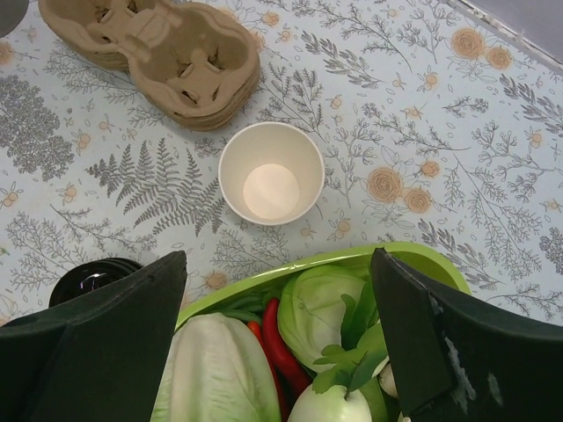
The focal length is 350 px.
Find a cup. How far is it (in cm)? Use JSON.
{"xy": [271, 173], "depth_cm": 37.8}
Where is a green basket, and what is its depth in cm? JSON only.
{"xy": [264, 294], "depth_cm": 31.5}
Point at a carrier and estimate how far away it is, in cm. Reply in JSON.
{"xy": [158, 48], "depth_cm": 32.3}
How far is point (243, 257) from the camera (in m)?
0.366
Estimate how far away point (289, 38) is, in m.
0.399
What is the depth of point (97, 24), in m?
0.361
